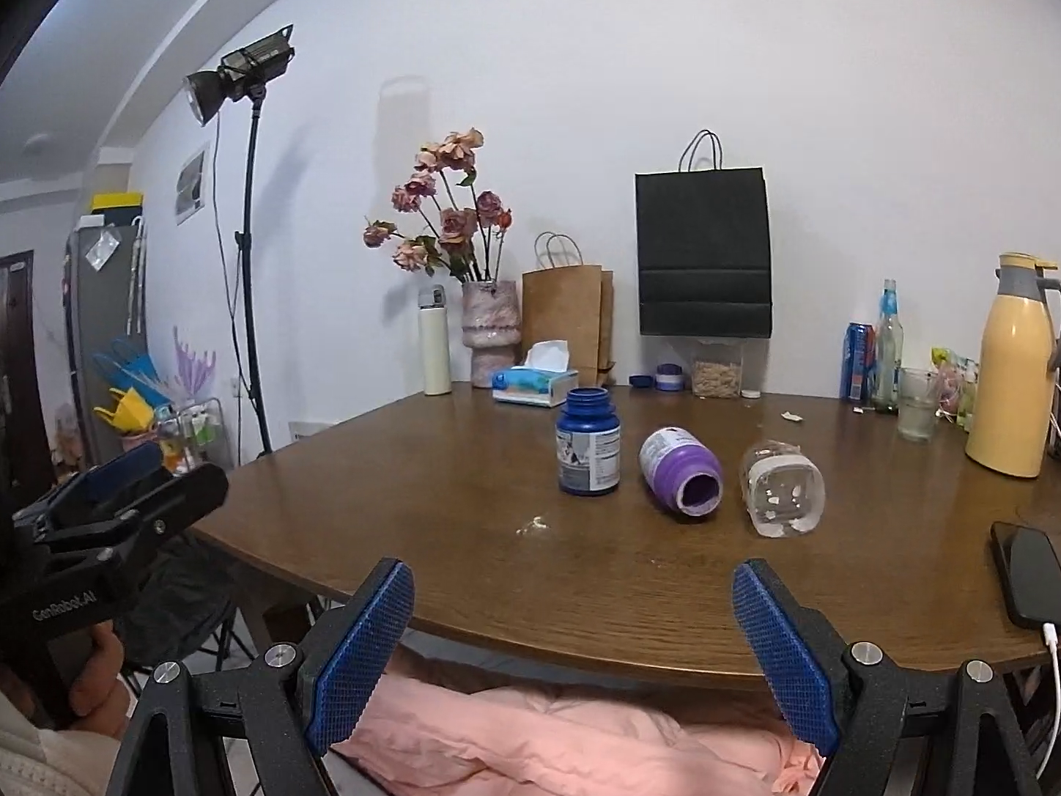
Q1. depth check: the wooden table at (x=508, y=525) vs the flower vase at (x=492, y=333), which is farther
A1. flower vase

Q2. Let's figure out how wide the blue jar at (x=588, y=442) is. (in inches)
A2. 2.4

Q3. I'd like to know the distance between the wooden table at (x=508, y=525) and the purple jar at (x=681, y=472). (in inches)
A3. 6.1

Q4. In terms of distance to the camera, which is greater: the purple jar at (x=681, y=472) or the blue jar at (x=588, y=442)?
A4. blue jar

